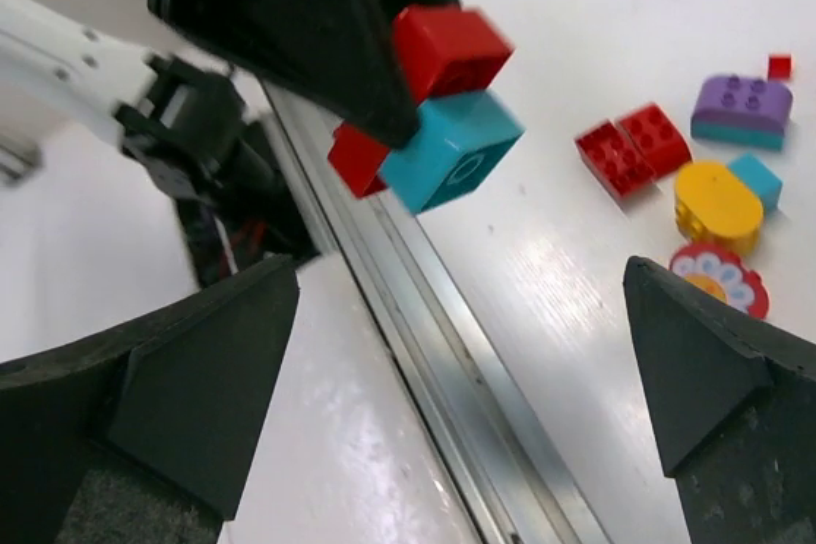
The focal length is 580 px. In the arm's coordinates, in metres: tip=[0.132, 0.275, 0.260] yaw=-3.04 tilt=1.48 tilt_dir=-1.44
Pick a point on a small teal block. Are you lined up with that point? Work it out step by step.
Small teal block: at (465, 135)
Spot straight below the gripper: (599, 452)
Error right in the image ≈ 0.005 m, after correcting for the viewing angle (in raw pixels, the point is left of the landing spot)
Error up in the image ≈ 0.038 m
Image right, in the arm's axes = (cos(yaw), sin(yaw)) = (cos(-3.04), sin(-3.04)) = (-0.995, -0.101)
Image up, in the arm's axes = (-sin(yaw), cos(yaw)) = (0.101, -0.995)
Move = error right × image right + error up × image up = 0.005 × (-0.995, -0.101) + 0.038 × (0.101, -0.995) = (-0.001, -0.038) m
New position = tip + move = (0.132, 0.275) + (-0.001, -0.038) = (0.131, 0.237) m
Length of the move = √((-0.001)² + (-0.038)²) = 0.038 m
Lined up (within 0.02 m)? 0.038 ≥ 0.02, so no
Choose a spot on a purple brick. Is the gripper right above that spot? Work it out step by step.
Purple brick: at (733, 101)
Spot straight below the gripper: (599, 452)
Error right in the image ≈ 0.122 m
Error up in the image ≈ 0.209 m
Image right, in the arm's axes = (cos(yaw), sin(yaw)) = (cos(-3.04), sin(-3.04)) = (-0.995, -0.101)
Image up, in the arm's axes = (-sin(yaw), cos(yaw)) = (0.101, -0.995)
Move = error right × image right + error up × image up = 0.122 × (-0.995, -0.101) + 0.209 × (0.101, -0.995) = (-0.100, -0.220) m
New position = tip + move = (0.132, 0.275) + (-0.100, -0.220) = (0.032, 0.055) m
Length of the move = √((-0.100)² + (-0.220)²) = 0.242 m
Lined up (within 0.02 m)? 0.242 ≥ 0.02, so no
